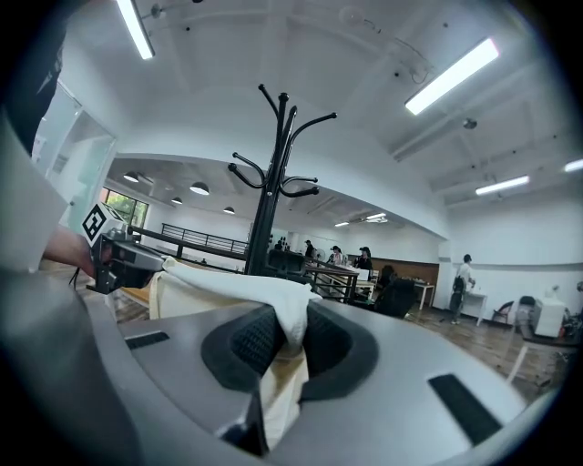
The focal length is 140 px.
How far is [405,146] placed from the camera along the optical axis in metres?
1.943

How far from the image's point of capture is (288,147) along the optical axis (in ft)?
1.345

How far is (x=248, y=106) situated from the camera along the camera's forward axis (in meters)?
1.738

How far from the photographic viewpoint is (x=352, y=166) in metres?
2.122

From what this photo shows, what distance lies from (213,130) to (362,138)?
2599mm

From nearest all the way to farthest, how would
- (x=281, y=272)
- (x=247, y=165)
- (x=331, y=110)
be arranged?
(x=281, y=272) < (x=247, y=165) < (x=331, y=110)

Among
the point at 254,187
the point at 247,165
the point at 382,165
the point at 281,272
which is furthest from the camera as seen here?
the point at 382,165

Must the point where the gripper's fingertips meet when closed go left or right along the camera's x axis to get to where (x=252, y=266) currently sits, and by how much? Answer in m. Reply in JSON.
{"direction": "left", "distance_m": 0.102}

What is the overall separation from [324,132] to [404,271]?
5.128m

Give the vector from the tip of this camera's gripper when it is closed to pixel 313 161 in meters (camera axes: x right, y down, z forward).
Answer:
(0.315, -1.106, 1.843)

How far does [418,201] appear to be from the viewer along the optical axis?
8.049 feet

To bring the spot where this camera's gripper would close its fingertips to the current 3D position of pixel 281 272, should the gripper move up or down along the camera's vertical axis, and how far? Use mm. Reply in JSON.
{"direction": "down", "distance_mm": 249}

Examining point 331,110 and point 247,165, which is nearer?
point 247,165

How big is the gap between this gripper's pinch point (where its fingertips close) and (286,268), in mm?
912

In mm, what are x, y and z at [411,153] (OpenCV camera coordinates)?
(2348, -1544, 2015)

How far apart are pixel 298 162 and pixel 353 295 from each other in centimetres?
219.6

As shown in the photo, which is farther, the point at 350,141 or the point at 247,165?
the point at 350,141

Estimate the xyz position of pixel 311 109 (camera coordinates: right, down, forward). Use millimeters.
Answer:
(328, -2159, 1966)

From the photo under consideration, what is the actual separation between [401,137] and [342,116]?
1.224m

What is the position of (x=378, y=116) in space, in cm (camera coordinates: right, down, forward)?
(145.4, -196.6, 171.1)

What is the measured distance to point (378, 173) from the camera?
88.51 inches

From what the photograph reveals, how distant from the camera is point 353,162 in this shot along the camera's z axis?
7.017ft

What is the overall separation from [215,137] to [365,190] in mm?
2480

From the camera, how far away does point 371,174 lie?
7.219 feet

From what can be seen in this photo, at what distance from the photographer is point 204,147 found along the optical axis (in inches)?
60.89

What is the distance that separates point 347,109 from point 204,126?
233.4 cm

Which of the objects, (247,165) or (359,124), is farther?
(359,124)
